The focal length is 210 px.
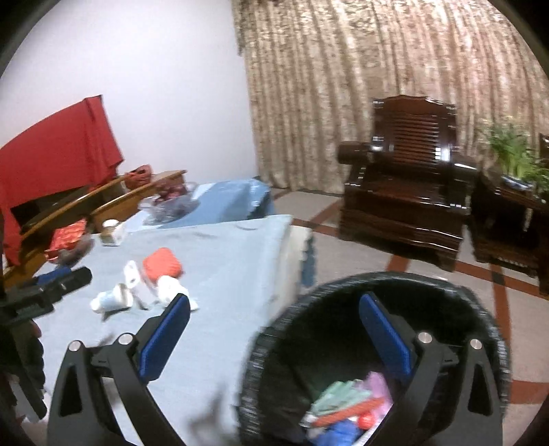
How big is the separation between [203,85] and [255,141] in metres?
0.999

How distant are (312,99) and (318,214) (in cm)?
119.7

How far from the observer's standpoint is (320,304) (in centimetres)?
27.3

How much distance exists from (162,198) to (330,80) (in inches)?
73.29

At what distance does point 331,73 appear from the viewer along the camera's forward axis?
153.3 cm

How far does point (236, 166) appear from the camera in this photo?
238.6 cm

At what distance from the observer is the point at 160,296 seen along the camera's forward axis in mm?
311

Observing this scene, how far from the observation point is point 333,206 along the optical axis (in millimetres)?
1849

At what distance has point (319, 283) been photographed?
1035mm

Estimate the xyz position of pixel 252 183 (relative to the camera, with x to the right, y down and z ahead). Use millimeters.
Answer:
(-118, -264, 1062)

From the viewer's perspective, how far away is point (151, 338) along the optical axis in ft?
0.222

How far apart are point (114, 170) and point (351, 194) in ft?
5.283

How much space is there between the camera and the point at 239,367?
21.6 cm

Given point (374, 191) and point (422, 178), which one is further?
point (422, 178)

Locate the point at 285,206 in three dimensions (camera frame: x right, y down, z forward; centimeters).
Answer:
(10.3, -26.9, 202.7)

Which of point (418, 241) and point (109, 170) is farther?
point (109, 170)

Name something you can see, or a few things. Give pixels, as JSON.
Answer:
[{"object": "black trash bin", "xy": [480, 329]}]

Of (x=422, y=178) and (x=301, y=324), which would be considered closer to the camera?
(x=301, y=324)
